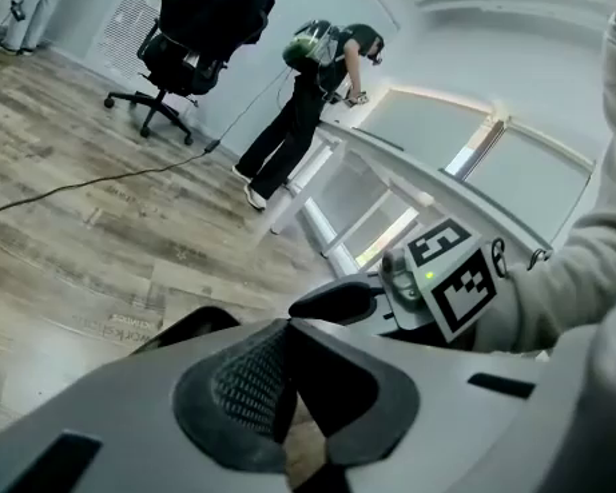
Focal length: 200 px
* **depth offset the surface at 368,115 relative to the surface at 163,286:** 5.0 ft.
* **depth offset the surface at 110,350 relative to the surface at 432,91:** -3.7 ft.
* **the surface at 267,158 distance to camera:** 4.8 ft.
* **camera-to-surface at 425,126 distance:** 4.8 ft.
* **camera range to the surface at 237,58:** 4.1 ft.
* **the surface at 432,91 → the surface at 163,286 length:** 7.8 ft.
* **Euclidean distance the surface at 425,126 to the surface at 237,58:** 5.8 ft.
